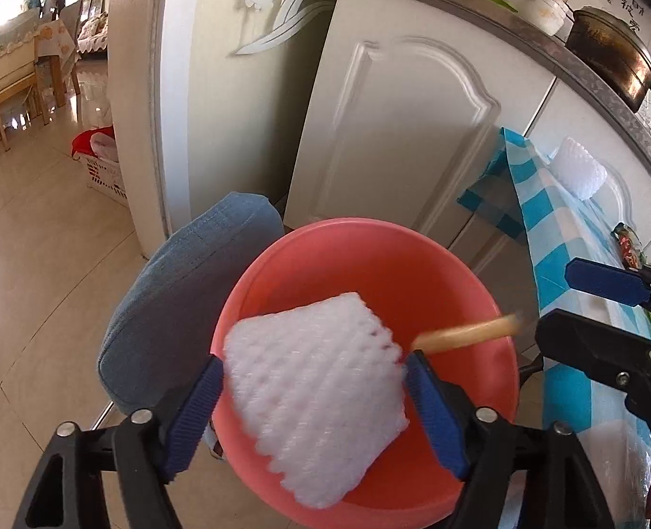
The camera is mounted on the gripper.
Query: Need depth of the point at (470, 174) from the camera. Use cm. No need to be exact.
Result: Looks like 49 cm.
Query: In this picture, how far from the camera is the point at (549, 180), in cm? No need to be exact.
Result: Estimated at 27 cm.
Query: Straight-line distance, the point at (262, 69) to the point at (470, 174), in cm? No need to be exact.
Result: I'd say 45 cm.
